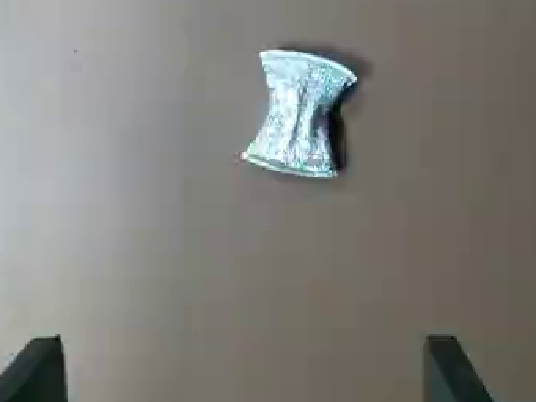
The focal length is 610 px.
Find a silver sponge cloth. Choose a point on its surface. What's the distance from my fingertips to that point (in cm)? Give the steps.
Where the fingertips would meet: pixel (250, 342), depth ≈ 15.6 cm
Silver sponge cloth: pixel (297, 112), depth ≈ 59.2 cm
Forward = object depth − fingertip depth = 59.2 − 15.6 = 43.6 cm
Right of the fingertips ≈ 2.3 cm
Down from the fingertips ≈ -7.2 cm
Distance = √(forward² + right² + down²) = √(43.6² + 2.3² + (-7.2)²) = 44.3 cm
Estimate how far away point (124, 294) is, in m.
0.649
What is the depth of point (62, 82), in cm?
61.6
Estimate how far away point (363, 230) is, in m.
0.628
